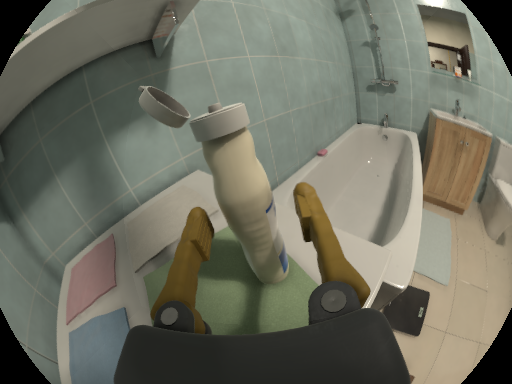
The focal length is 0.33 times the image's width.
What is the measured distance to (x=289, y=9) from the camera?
56.0cm

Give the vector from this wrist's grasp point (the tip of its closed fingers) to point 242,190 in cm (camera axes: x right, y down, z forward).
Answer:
(-0.4, -1.7, -3.3)

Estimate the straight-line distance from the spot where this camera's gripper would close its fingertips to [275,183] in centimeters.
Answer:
74.8

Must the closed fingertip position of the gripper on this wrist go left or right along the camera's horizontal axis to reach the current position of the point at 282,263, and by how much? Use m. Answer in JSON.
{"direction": "right", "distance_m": 0.029}

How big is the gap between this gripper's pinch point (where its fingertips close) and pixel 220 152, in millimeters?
56

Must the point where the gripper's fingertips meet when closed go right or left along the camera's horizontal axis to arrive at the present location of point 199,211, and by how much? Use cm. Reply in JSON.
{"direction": "left", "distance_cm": 4.0}

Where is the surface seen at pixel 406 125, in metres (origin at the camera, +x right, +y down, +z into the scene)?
(1.553, -0.686, 1.158)

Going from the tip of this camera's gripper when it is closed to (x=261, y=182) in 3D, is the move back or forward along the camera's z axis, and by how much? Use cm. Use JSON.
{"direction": "back", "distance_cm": 2.7}

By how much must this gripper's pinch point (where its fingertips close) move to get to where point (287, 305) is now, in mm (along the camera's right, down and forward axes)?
(36, 101, 10)

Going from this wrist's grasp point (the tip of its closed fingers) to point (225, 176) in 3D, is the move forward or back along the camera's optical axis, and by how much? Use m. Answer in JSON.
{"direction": "back", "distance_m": 0.034}

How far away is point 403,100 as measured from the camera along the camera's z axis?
1045 millimetres

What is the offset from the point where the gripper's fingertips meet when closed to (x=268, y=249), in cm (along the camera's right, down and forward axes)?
(1.4, 3.3, 0.2)

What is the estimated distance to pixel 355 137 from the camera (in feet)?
4.601

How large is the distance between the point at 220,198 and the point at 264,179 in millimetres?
31

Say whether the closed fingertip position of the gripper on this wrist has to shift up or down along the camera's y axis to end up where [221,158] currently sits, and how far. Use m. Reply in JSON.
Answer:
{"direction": "up", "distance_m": 0.036}

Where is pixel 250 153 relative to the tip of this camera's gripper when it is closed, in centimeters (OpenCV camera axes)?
(0.0, -4.0, -3.0)

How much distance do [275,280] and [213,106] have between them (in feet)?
0.558

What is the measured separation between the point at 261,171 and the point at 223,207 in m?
0.035

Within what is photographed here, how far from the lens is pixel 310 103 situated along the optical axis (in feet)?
2.956

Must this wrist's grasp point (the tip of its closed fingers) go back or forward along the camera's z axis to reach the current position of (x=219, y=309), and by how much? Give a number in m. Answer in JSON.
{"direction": "forward", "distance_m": 0.020}
